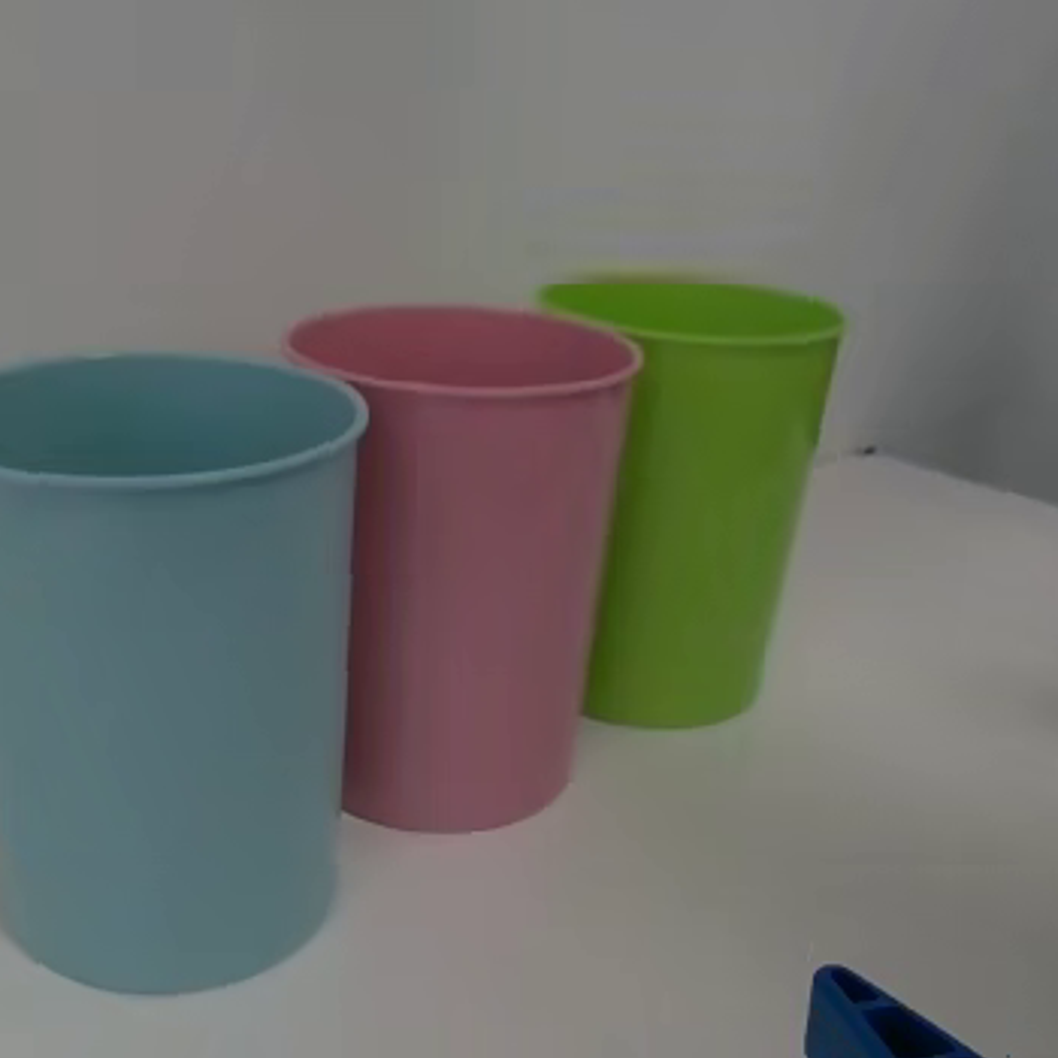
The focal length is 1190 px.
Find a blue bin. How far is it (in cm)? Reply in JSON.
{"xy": [152, 672], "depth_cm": 40.8}
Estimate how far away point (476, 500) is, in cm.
49.2
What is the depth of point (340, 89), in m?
0.60
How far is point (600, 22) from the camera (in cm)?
68.6
